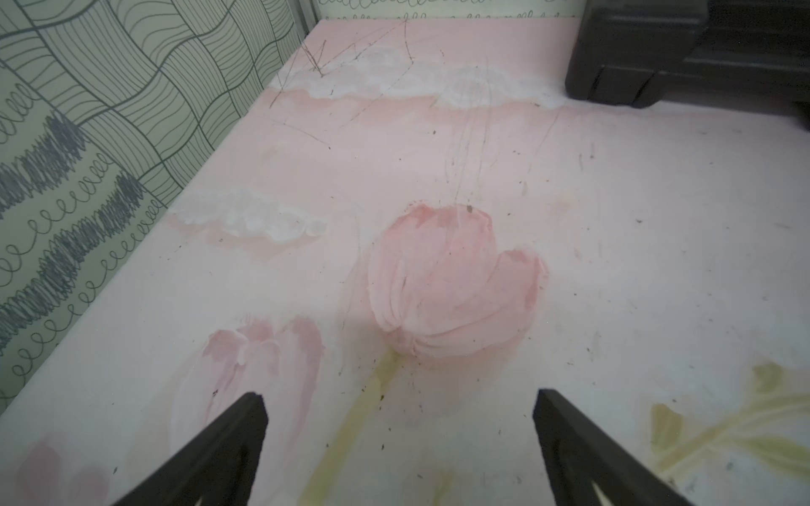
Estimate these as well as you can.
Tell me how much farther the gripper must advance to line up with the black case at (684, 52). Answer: About 17.1 centimeters.
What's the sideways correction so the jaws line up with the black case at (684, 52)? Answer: About 19.8 centimeters to the right, I think.
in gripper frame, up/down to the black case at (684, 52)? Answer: 11.2 centimeters up in the wrist view.
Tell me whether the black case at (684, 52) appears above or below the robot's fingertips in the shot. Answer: The black case at (684, 52) appears above the robot's fingertips in the shot.
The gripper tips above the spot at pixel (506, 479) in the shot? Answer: Yes.
